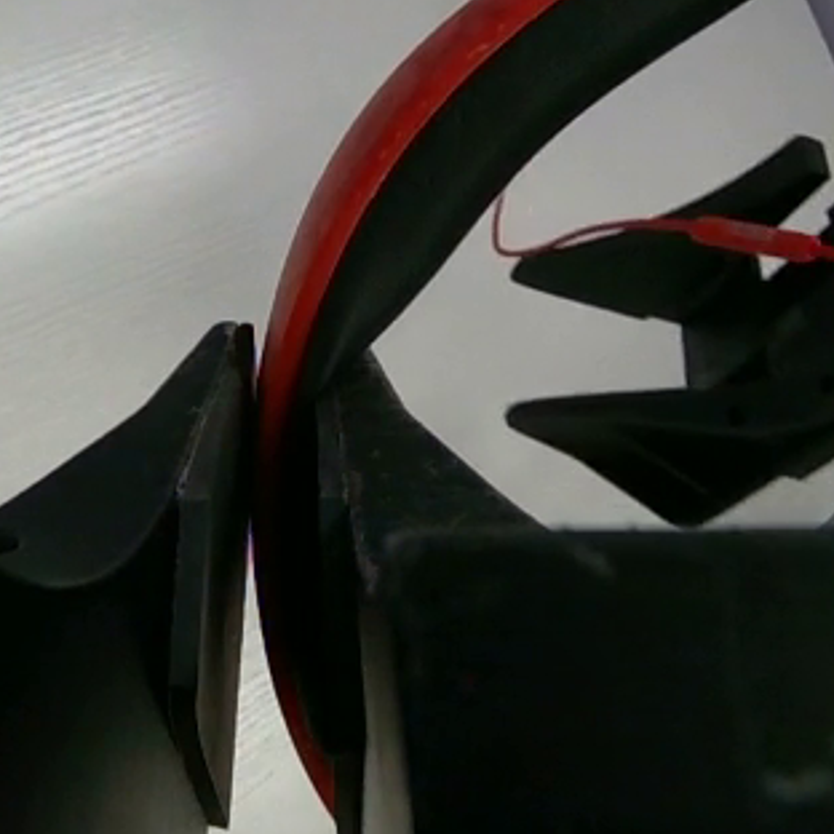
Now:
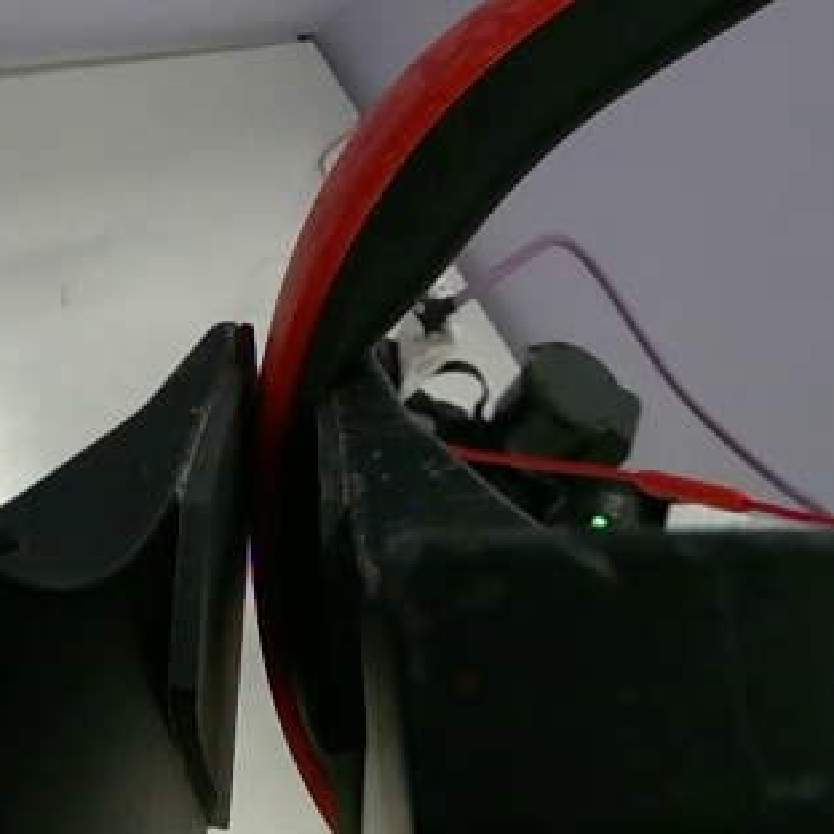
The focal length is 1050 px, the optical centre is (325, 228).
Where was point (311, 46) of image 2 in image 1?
out of view
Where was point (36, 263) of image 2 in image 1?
out of view
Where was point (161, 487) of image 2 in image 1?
on the gripper
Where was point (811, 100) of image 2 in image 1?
out of view
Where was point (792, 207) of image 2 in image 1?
out of view
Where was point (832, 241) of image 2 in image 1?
out of view
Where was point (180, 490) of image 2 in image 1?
on the gripper
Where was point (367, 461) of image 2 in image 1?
on the gripper
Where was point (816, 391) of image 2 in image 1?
out of view
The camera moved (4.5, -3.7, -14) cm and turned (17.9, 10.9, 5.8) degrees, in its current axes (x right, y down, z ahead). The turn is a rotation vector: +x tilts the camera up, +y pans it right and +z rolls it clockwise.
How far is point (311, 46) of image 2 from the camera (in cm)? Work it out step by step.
Match in image 1: out of view, so can't triangulate
Estimated depth ≈ 113.6 cm
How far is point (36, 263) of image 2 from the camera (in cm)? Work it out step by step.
Match in image 1: out of view, so can't triangulate
Estimated depth ≈ 75.4 cm
